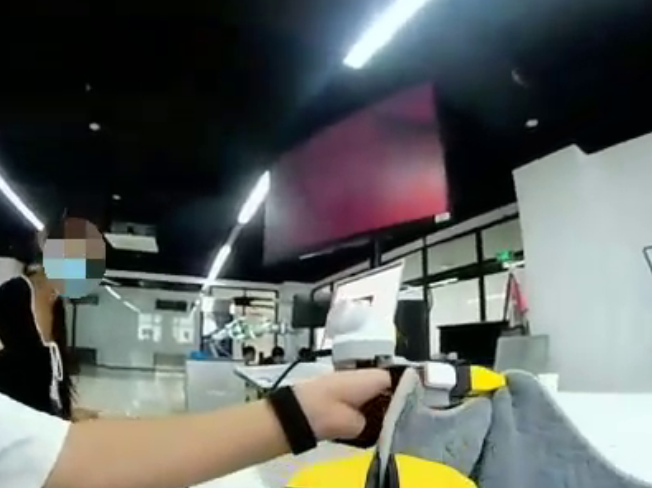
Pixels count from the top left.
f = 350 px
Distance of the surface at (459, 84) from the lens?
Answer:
approximately 221.6cm
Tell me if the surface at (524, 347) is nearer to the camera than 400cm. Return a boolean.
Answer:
true
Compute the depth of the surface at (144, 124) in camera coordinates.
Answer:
approximately 268.6cm
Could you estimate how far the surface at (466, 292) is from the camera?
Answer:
approximately 409.3cm
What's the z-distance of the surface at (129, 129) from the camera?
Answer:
approximately 270.6cm
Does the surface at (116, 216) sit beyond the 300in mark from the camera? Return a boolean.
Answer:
false
